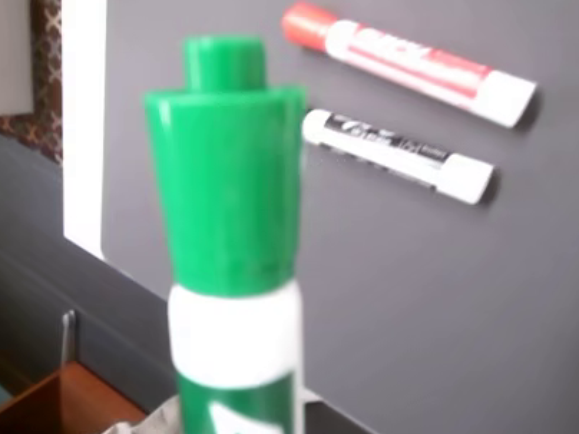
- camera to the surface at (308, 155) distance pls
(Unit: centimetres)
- Roughly 29.5 cm
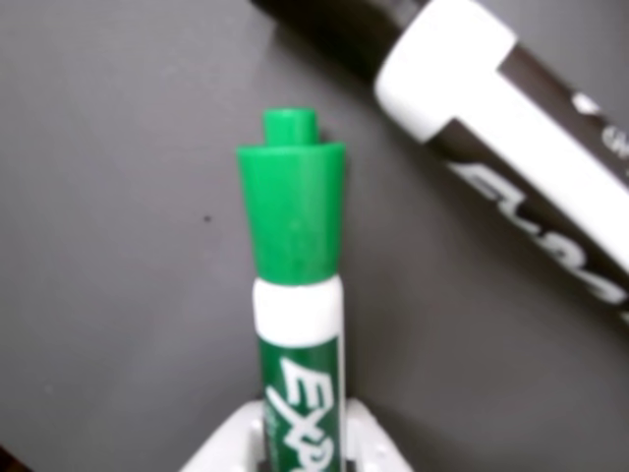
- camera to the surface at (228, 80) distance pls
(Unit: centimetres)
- Roughly 7.2 cm
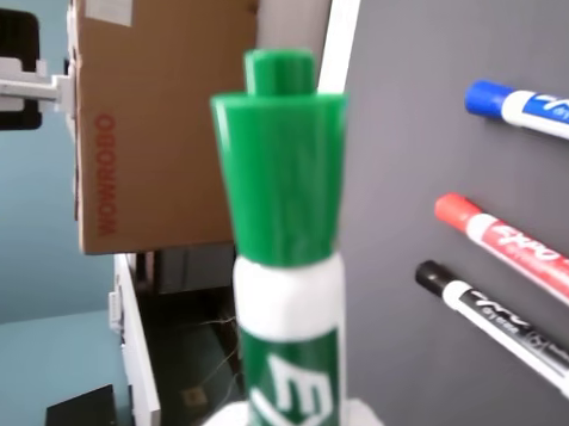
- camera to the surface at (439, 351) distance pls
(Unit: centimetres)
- Roughly 27.6 cm
